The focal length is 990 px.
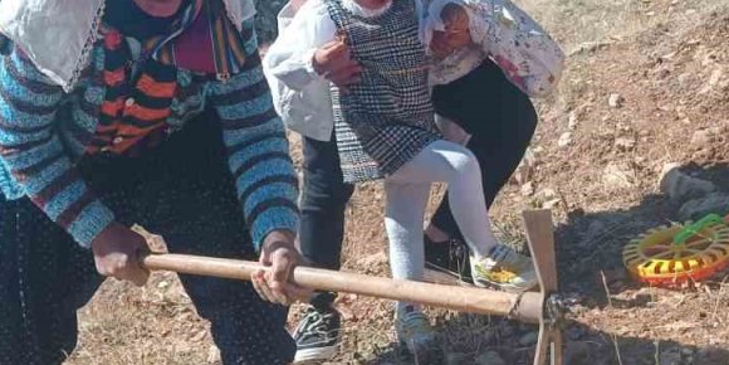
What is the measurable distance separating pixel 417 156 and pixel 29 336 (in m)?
1.27

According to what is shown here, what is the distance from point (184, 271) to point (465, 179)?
0.88 metres

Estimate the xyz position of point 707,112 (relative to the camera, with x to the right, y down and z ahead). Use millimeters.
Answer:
(1492, -316, 4524)

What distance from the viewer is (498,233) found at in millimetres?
4009

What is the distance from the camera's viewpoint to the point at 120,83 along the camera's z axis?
2.56 metres

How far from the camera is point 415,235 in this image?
3.03 m

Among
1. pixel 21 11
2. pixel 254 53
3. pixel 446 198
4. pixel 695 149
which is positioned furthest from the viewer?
pixel 695 149

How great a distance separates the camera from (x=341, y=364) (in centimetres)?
325

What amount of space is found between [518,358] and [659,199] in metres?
1.17

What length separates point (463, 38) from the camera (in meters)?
3.04

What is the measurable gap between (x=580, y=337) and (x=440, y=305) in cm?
102

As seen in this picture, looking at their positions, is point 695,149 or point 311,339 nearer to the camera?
point 311,339

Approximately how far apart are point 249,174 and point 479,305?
90 centimetres

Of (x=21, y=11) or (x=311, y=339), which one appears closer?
(x=21, y=11)

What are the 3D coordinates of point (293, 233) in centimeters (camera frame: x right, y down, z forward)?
(-19, 13, 263)

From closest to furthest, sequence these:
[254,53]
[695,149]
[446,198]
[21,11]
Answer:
[21,11], [254,53], [446,198], [695,149]

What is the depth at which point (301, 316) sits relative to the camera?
141 inches

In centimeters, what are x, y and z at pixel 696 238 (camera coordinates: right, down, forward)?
(102, 17, 323)

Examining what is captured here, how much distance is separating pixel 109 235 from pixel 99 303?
6.32 ft

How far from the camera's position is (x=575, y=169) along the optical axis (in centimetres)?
446

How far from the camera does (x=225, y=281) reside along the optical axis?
2.89 m

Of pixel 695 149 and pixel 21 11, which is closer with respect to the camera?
pixel 21 11

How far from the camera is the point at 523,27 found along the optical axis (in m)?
3.08
